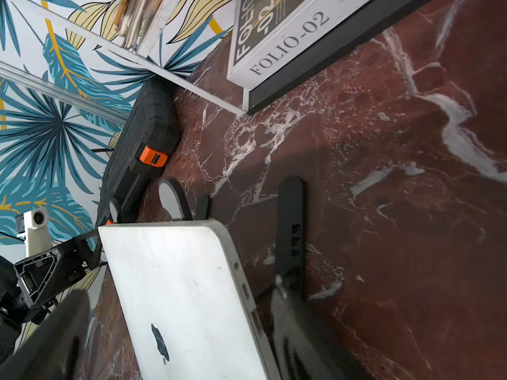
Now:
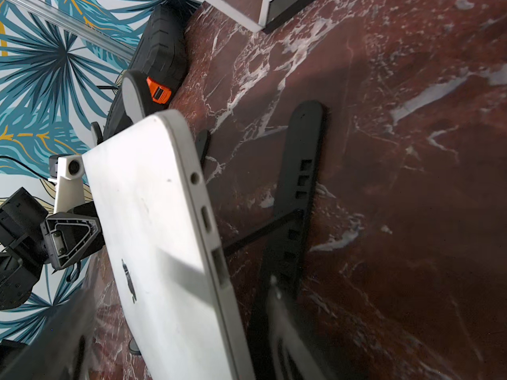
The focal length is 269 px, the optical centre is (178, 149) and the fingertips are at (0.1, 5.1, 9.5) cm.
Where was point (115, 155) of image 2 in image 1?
[158, 241]
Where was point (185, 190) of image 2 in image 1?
[232, 275]
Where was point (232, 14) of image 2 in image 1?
[222, 104]
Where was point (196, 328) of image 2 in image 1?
[244, 373]
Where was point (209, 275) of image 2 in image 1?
[252, 330]
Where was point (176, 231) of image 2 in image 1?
[225, 300]
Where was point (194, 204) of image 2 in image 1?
[238, 283]
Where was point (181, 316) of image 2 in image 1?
[226, 365]
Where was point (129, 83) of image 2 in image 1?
[167, 187]
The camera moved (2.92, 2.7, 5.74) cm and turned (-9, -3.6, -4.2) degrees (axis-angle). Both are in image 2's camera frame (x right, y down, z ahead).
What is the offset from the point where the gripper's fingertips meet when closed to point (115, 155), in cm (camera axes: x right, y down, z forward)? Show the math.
In image 1: (158, 241)
Lens distortion: small
With the camera's turn undone = (158, 241) rotated by (9, 3.6, 4.2) degrees = (171, 195)
Shift in x = 171 − 115 = 56 px
Pixels from centre = 171 − 178 = -7 px
Depth = (focal length × move right − pixels from centre × move ahead) / shift = (269 × 2.92 − (-7) × 5.74) / 56 = (785.48 − (-40.18)) / 56 = 825.66 / 56 = 14.7 cm
Right of the camera = (x − centre x) × depth / focal length = (115 − 178) × 14.7 / 269 = -3.4 cm
Down from the camera = (y − centre y) × depth / focal length = (155 − 149) × 14.7 / 269 = 0.3 cm
From the fingertips = (right, down, depth) − fingertips = (-3.4, 0.3, 14.7) − (0.1, 5.1, 9.5) = (-3.5, -4.8, 5.2) cm
If I closed now, would that point be between the fingertips? no
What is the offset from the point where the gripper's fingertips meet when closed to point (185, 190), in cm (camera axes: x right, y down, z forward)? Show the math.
In image 1: (232, 275)
Lens distortion: small
With the camera's turn undone = (232, 275) rotated by (9, 3.6, 4.2) degrees = (239, 232)
Shift in x = 239 − 185 = 54 px
Pixels from centre = 239 − 178 = 61 px
Depth = (focal length × move right − pixels from centre × move ahead) / shift = (269 × 2.92 − 61 × 5.74) / 54 = (785.48 − 350.14) / 54 = 435.34 / 54 = 8.1 cm
Right of the camera = (x − centre x) × depth / focal length = (185 − 178) × 8.1 / 269 = 0.2 cm
Down from the camera = (y − centre y) × depth / focal length = (190 − 149) × 8.1 / 269 = 1.2 cm
From the fingertips = (right, down, depth) − fingertips = (0.2, 1.2, 8.1) − (0.1, 5.1, 9.5) = (0.1, -3.9, -1.4) cm
If I closed now, would that point be between the fingertips? no
